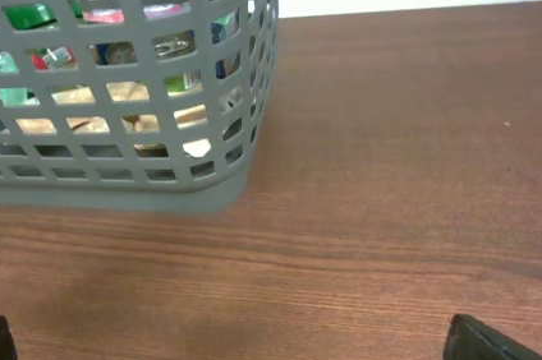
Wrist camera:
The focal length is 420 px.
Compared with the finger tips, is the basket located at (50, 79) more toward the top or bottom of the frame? top
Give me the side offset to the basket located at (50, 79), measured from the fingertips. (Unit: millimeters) 102 millimeters left
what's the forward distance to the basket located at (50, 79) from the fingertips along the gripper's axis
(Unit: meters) 0.160 meters
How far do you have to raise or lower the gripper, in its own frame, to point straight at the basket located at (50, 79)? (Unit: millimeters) 29 millimeters up
